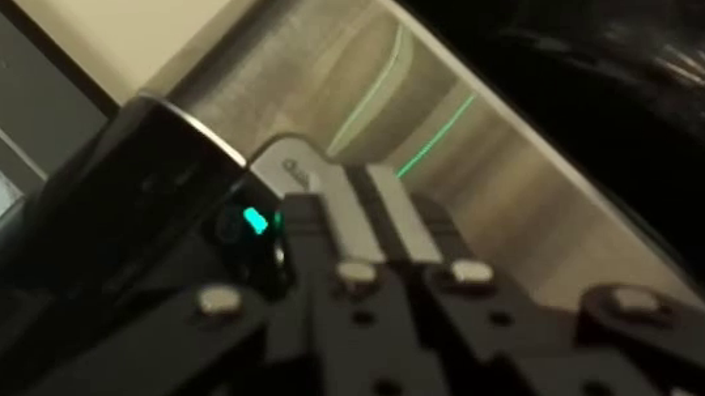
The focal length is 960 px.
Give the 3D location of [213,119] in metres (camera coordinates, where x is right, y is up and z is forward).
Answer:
(-0.027, 0.015, 0.184)

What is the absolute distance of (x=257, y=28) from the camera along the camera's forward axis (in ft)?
0.644

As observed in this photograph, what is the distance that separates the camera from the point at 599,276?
194 mm

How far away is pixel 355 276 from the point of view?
131mm

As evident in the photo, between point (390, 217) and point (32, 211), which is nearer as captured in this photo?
point (390, 217)

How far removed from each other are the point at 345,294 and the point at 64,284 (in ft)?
0.231

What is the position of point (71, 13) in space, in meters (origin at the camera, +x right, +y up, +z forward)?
(-0.170, 0.112, 0.559)

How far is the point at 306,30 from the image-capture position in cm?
19.4

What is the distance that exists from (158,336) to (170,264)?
6.6cm

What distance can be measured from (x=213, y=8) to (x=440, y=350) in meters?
0.491

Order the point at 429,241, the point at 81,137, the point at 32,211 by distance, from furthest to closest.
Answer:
the point at 81,137, the point at 32,211, the point at 429,241

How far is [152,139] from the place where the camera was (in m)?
0.187

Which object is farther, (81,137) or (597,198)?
(81,137)

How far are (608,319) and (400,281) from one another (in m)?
0.027

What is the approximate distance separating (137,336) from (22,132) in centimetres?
45.8

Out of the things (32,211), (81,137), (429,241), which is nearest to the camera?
(429,241)

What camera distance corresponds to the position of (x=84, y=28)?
0.560m

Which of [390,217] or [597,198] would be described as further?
[597,198]

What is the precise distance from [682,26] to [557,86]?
0.120 ft

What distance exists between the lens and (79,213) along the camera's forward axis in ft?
0.600

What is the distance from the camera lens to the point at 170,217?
0.591ft

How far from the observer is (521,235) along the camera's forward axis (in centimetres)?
19.1

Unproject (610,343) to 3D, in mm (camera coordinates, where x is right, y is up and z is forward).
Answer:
(31, -18, 129)
